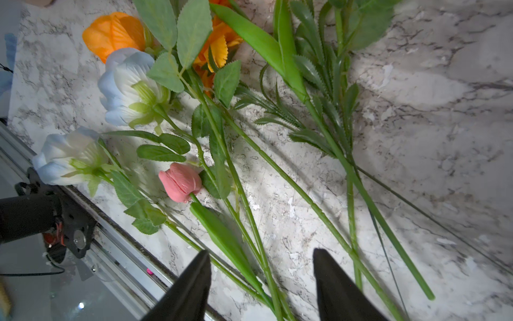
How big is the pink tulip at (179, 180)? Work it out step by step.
Physical size ≈ 3.7 cm
Edges: (170, 166), (189, 194)
Size in pixels = √((189 − 170)² + (194 − 166)²) = 34 px
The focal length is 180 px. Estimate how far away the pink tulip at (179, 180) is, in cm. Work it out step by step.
Distance from the camera = focal length × physical size / size in pixels = 180 × 3.7 / 34 = 19.6 cm
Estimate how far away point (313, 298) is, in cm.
18.1
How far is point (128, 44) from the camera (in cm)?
19.9
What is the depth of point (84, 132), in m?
0.24
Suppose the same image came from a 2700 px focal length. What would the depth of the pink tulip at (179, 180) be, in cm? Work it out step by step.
Distance from the camera = focal length × physical size / size in pixels = 2700 × 3.7 / 34 = 293.8 cm
